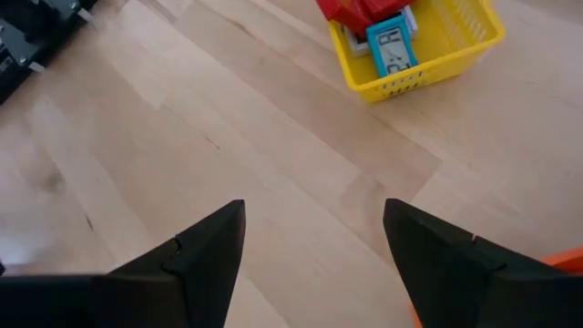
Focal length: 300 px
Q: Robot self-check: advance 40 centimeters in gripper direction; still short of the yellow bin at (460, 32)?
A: No
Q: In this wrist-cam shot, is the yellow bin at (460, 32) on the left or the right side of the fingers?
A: right
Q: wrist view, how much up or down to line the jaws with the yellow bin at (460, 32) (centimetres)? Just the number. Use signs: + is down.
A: -7.2
